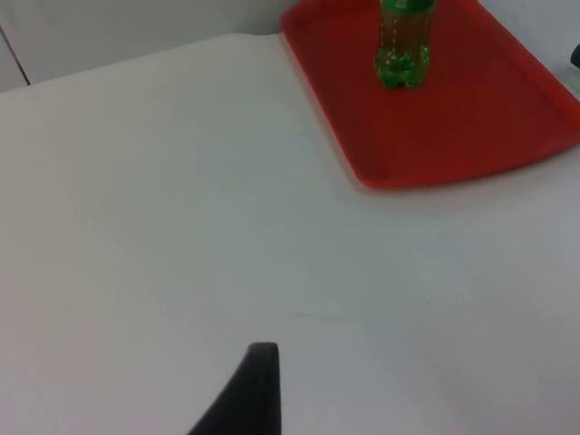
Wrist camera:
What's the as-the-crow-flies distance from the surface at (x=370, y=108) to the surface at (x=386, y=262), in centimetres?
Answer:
21.3 cm
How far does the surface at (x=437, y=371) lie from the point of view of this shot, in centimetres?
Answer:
42.2 cm
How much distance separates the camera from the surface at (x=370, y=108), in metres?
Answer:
0.626 m
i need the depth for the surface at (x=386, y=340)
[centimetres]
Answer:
44.2 cm
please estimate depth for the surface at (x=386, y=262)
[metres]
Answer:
0.491 m
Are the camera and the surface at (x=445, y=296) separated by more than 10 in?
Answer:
yes
